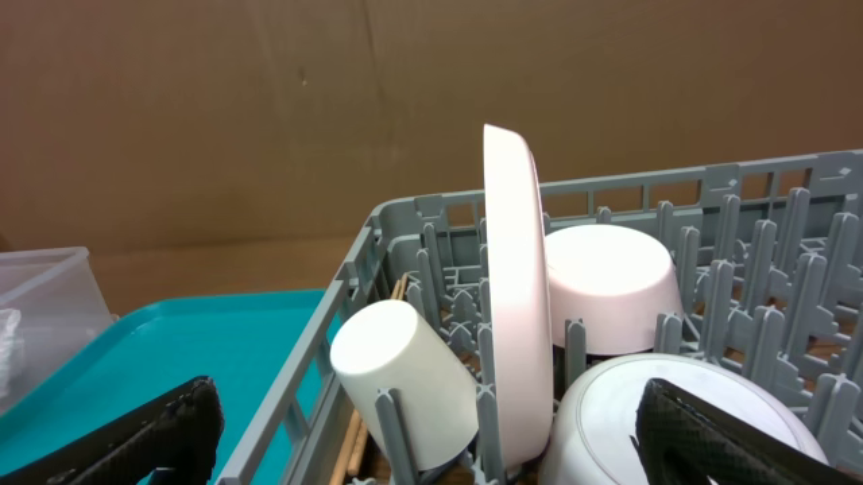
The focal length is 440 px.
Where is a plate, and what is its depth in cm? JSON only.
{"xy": [514, 208], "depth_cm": 17.2}
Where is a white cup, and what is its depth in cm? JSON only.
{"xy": [387, 350], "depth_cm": 23.6}
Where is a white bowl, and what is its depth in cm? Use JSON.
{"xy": [591, 458], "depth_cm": 17.0}
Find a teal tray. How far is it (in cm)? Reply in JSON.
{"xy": [223, 337], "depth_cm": 46.3}
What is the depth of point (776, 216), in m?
0.42
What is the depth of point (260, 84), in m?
0.58
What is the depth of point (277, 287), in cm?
55.3
